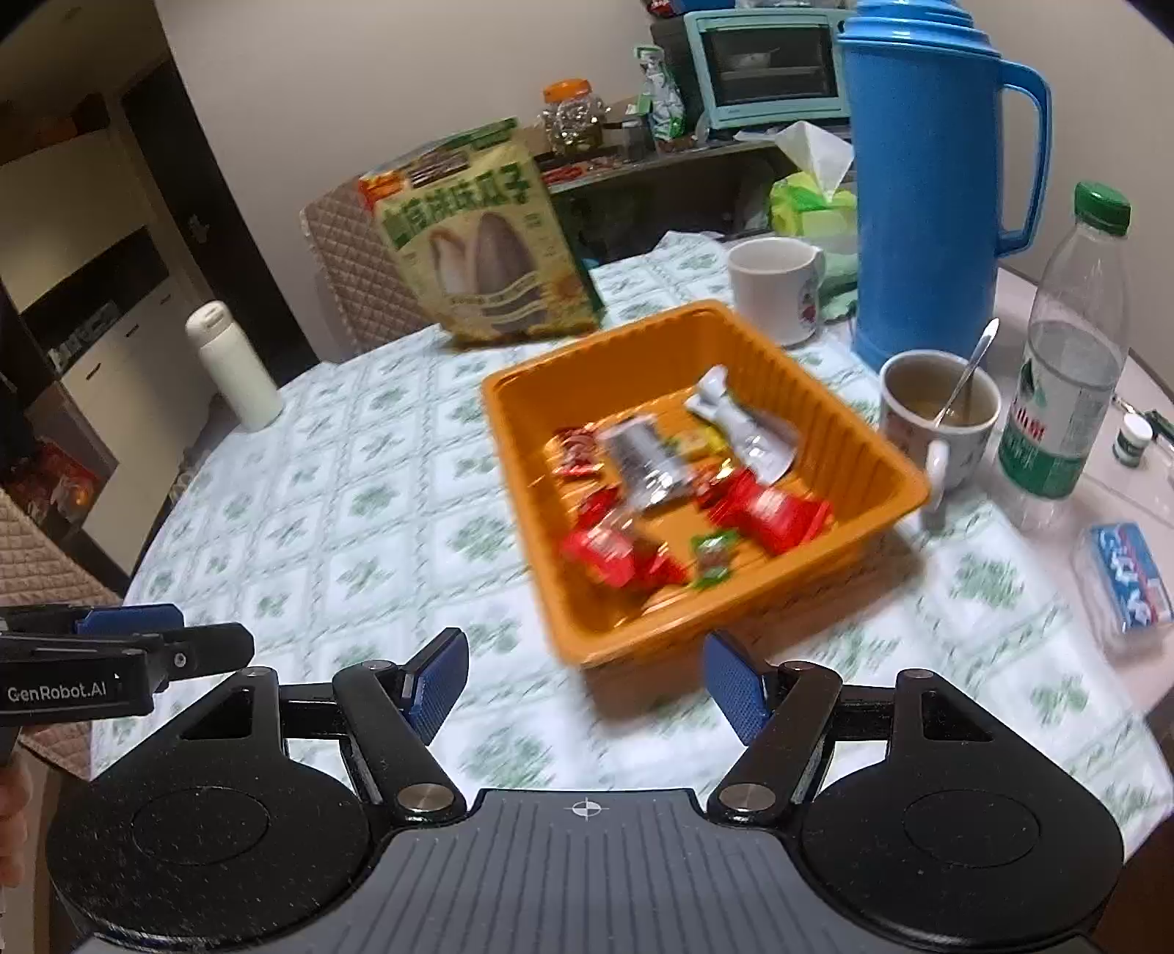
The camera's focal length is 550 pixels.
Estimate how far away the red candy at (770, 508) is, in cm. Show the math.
Physical span ~ 3.4 cm
Endpoints: (758, 541), (778, 490)
Span in the image = sqrt((778 - 758)**2 + (541 - 490)**2) = 55 px
Distance from the camera = focal length * physical span / span in the image = 550 * 3.4 / 55 = 34.0 cm
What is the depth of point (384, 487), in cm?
47.9
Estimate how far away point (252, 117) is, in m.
0.943
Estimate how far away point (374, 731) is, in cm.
7.1
